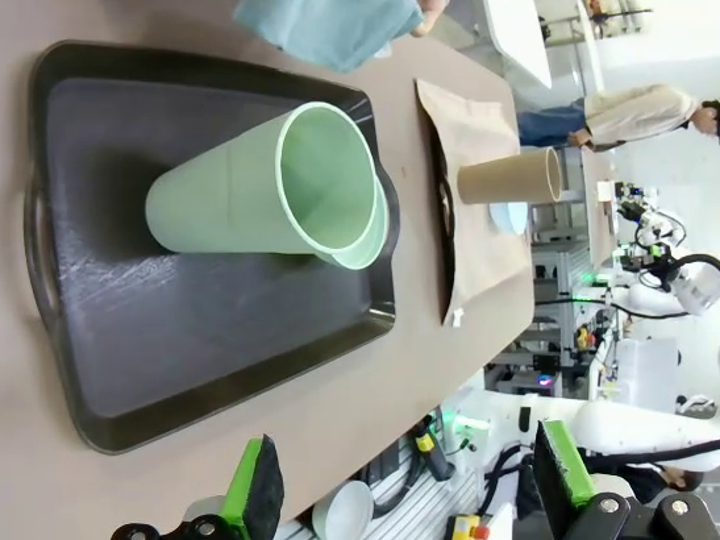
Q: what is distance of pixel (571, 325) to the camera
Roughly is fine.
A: About 2.3 m.
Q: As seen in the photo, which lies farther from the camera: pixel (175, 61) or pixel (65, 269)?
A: It's pixel (175, 61).
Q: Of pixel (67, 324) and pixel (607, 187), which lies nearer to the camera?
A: That would be pixel (67, 324).
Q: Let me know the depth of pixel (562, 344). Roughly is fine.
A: 2.3 m, roughly.
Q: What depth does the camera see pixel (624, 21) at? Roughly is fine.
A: Looks like 3.7 m.
